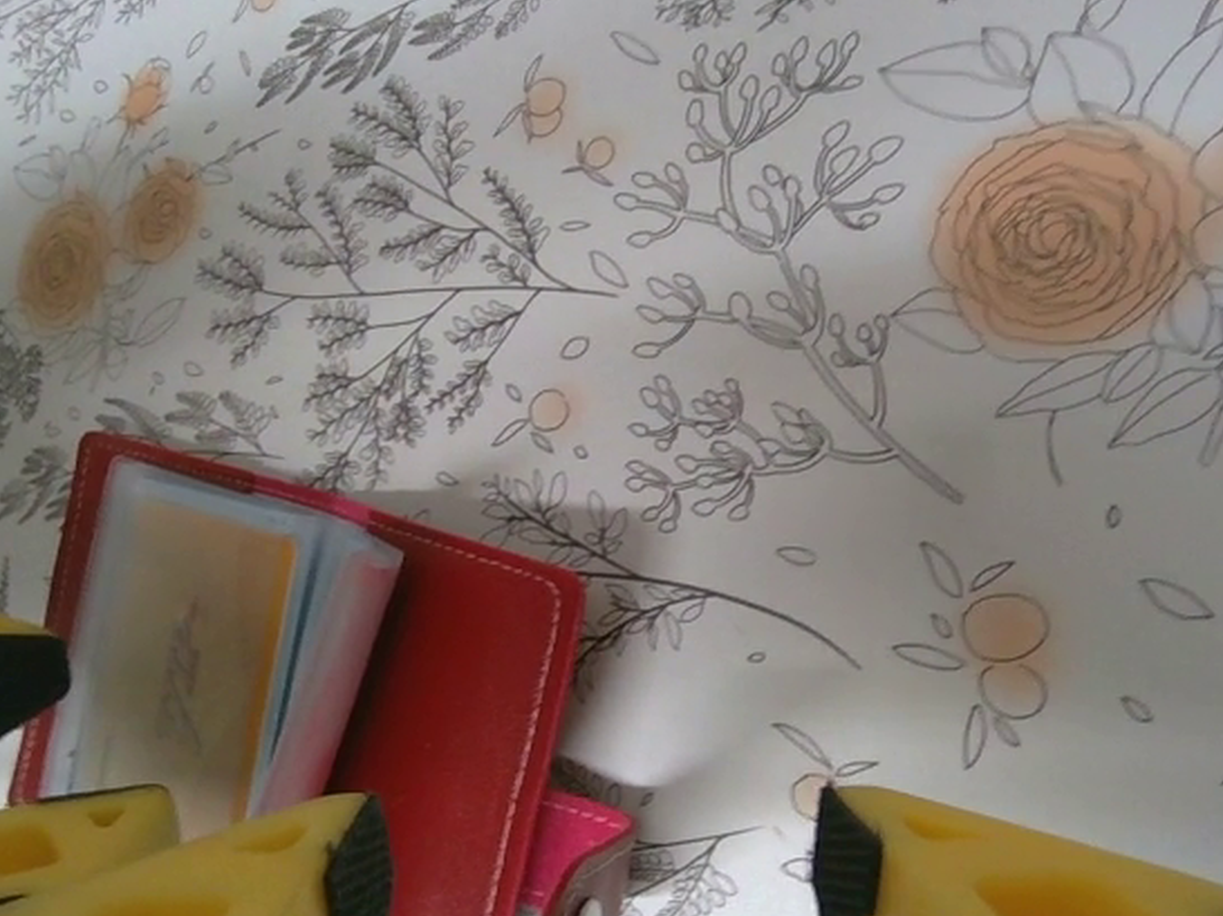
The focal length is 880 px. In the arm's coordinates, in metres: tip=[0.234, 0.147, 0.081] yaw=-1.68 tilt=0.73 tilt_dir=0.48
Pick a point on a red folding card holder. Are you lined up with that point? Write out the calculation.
Red folding card holder: at (449, 737)
Going straight down, the gripper lands at: (774, 749)
Gap right in the picture: about -0.059 m
Gap up in the picture: about 0.002 m
Picture right, in the arm's axes = (cos(yaw), sin(yaw)) = (cos(-1.68), sin(-1.68)) = (-0.109, -0.994)
Picture up, in the arm's axes = (-sin(yaw), cos(yaw)) = (0.994, -0.109)
Move = gap right * picture right + gap up * picture up = -0.059 * (-0.109, -0.994) + 0.002 * (0.994, -0.109) = (0.008, 0.058) m
New position = tip + move = (0.234, 0.147) + (0.008, 0.058) = (0.242, 0.205) m
Distance to move = sqrt(0.008^2 + 0.058^2) = 0.059 m
Lined up (within 0.02 m)? 0.059 >= 0.02, so no
